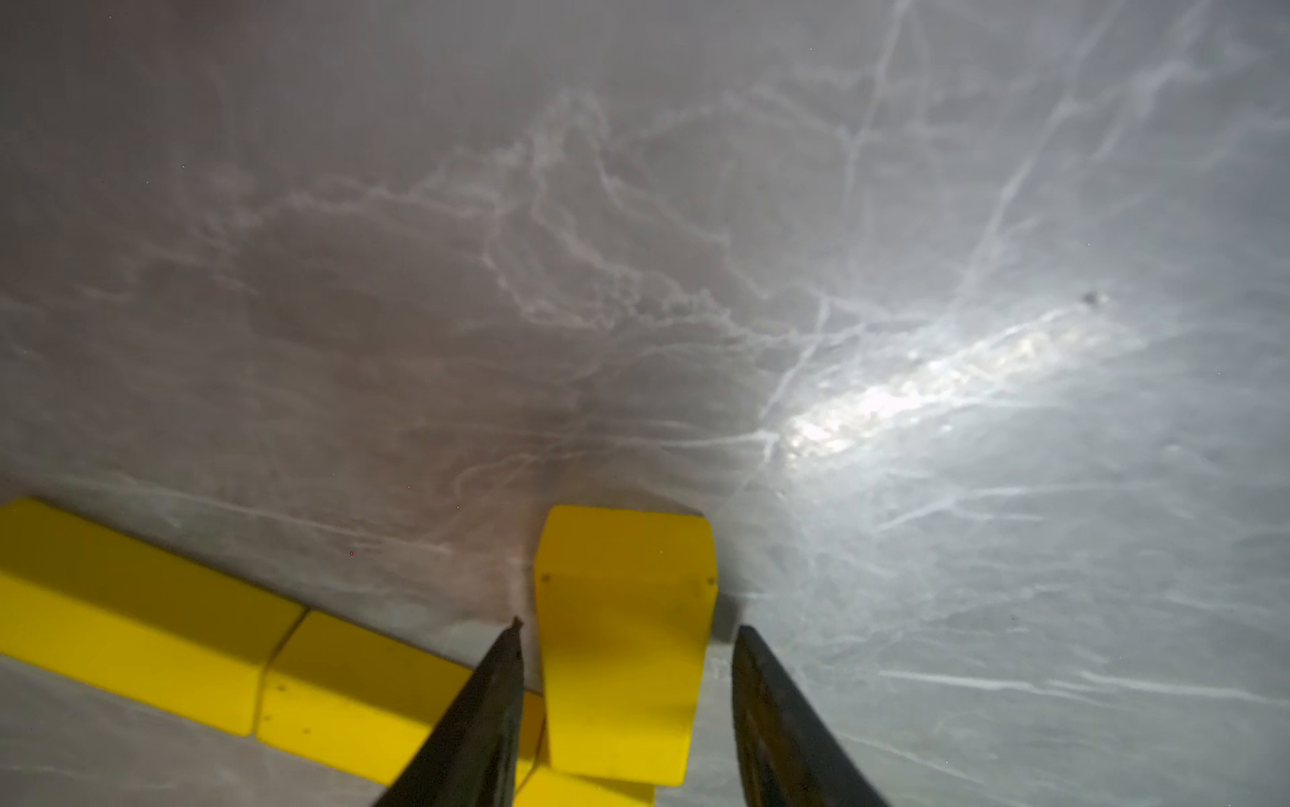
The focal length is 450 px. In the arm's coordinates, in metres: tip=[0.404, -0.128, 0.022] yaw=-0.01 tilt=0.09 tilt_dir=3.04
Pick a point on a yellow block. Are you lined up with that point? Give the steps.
Yellow block: at (625, 649)
Going straight down, the gripper lands at: (631, 652)
Error right in the picture: about 0.000 m
Error up in the picture: about 0.012 m
Picture right, in the arm's axes = (cos(yaw), sin(yaw)) = (cos(-0.01), sin(-0.01)) = (1.000, -0.010)
Picture up, in the arm's axes = (-sin(yaw), cos(yaw)) = (0.010, 1.000)
Move = error right * picture right + error up * picture up = 0.000 * (1.000, -0.010) + 0.012 * (0.010, 1.000) = (0.000, 0.012) m
Goal = tip + move = (0.404, -0.128) + (0.000, 0.012) = (0.404, -0.116) m
Length of the move = sqrt(0.000^2 + 0.012^2) = 0.012 m
Lined up (within 0.02 m)? 0.012 < 0.02, so yes
